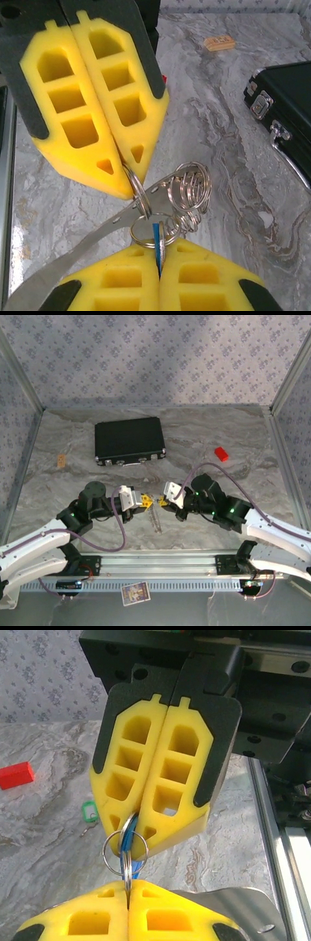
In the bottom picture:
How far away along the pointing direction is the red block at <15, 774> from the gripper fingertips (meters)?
0.384 m along the approach axis.
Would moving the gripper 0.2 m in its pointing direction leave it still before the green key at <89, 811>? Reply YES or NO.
YES.
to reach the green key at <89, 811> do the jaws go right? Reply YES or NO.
NO.
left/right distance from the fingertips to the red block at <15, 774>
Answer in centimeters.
About 20.0 cm left.
